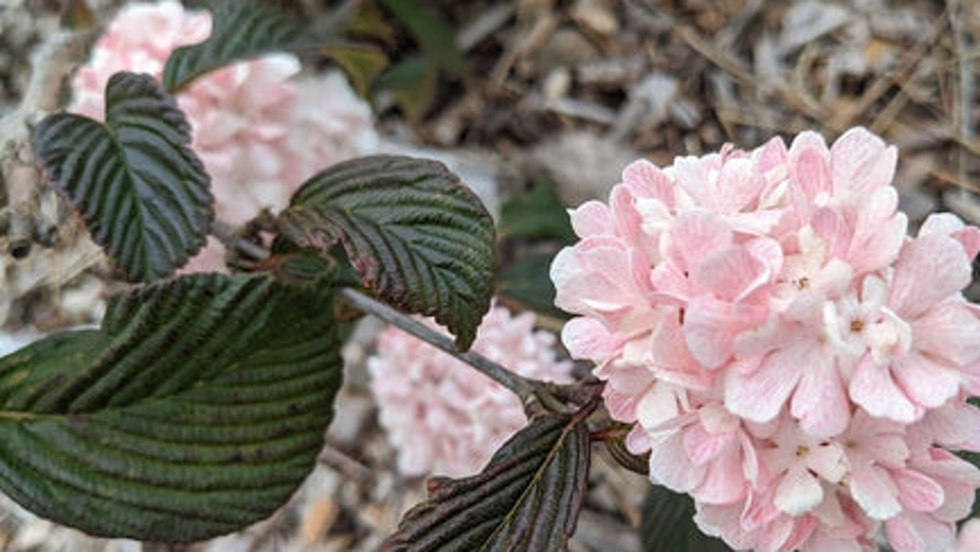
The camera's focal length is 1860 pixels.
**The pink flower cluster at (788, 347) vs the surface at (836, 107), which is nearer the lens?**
pink flower cluster at (788, 347)

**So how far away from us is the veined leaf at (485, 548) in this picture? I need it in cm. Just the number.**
30.9

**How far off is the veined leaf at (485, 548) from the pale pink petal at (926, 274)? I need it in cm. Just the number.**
8.6

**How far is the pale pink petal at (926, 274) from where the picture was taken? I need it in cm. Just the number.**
28.1

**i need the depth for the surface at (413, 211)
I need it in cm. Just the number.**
33.1

